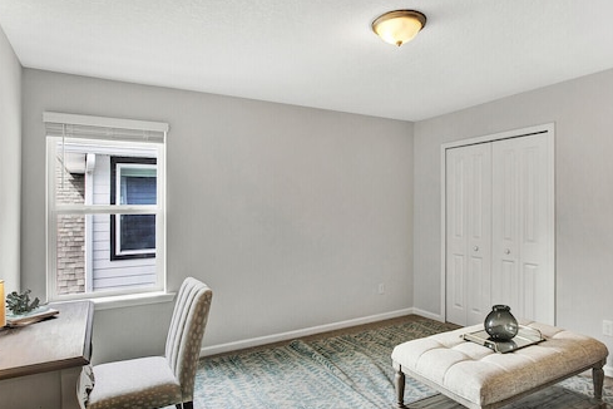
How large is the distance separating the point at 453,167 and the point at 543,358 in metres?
2.62

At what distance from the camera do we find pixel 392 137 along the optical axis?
15.7ft

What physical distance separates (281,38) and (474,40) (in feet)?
4.17

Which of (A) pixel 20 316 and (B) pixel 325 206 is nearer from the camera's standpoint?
(A) pixel 20 316

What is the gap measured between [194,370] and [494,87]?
336cm

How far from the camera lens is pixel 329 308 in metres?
4.29

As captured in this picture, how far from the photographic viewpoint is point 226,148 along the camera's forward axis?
3.78 m

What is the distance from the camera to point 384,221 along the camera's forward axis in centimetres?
469

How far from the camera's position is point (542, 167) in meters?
3.50

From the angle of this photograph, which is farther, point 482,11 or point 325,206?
point 325,206

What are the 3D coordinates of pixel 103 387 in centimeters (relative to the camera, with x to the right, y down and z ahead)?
(-102, 92, 197)

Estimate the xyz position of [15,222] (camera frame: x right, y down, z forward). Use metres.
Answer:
(-2.08, 0.14, 2.87)

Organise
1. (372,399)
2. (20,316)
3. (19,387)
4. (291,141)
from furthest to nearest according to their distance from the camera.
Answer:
(291,141) > (372,399) > (20,316) > (19,387)

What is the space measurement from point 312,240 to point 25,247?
8.23 feet

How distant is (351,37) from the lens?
8.37ft

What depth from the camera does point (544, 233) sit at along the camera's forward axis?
3.46 metres

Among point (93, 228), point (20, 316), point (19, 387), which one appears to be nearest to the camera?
point (19, 387)

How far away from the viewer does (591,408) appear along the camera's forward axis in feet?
7.74

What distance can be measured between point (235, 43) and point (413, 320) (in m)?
3.57

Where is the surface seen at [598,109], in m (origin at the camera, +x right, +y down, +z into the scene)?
(2.38, -0.77, 3.10)

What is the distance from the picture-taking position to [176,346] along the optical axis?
7.11 ft

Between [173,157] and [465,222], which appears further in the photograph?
[465,222]

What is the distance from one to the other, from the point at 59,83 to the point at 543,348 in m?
3.98
